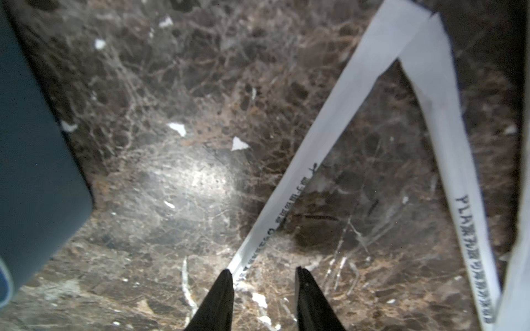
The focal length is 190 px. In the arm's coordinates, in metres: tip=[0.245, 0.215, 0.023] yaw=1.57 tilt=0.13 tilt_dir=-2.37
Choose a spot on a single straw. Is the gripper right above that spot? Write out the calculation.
Single straw: at (315, 157)
Going straight down, the gripper lands at: (265, 253)
Error right in the picture ≈ 0.022 m
Error up in the picture ≈ 0.056 m
Picture right, in the arm's axes = (cos(yaw), sin(yaw)) = (cos(1.57), sin(1.57)) = (0.001, 1.000)
Picture up, in the arm's axes = (-sin(yaw), cos(yaw)) = (-1.000, 0.001)
Move = error right * picture right + error up * picture up = 0.022 * (0.001, 1.000) + 0.056 * (-1.000, 0.001) = (-0.056, 0.022) m
Goal = tip + move = (0.245, 0.215) + (-0.056, 0.022) = (0.189, 0.237) m
Length of the move = sqrt((-0.056)^2 + 0.022^2) = 0.060 m
Lined up (within 0.02 m)? 0.060 >= 0.02, so no
